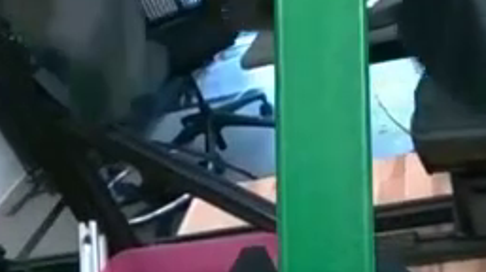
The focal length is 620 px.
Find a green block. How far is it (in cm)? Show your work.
Position in the image: (326, 191)
Opposite edges: (278, 123), (367, 121)
Span in pixels = sqrt((367 - 278)**2 + (123 - 121)**2) = 89 px
True span ~ 1.2 cm
Depth = focal length * true span / span in pixels = 620 * 1.2 / 89 = 8.4 cm
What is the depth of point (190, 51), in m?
2.32
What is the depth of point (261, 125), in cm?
263.1
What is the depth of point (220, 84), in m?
3.12
